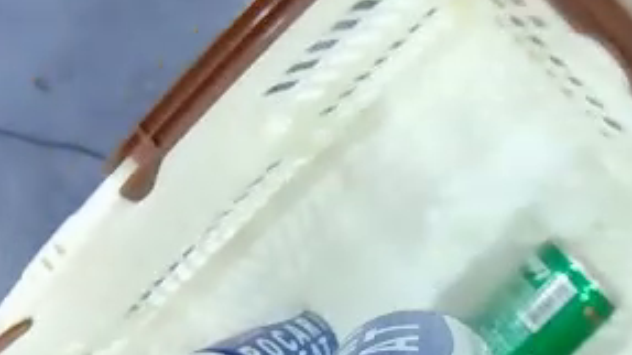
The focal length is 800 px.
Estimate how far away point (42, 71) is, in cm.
137.5
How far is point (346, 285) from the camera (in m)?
0.447
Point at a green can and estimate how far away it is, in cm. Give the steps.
Position in the image: (538, 318)
Opposite edges: (501, 287), (568, 354)
Size in pixels = sqrt((568 - 501)^2 + (354 - 287)^2) = 95 px
Actual size: about 4.7 cm
Depth = focal length * actual size / size in pixels = 800 * 4.7 / 95 = 39.6 cm
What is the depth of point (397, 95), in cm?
42.7
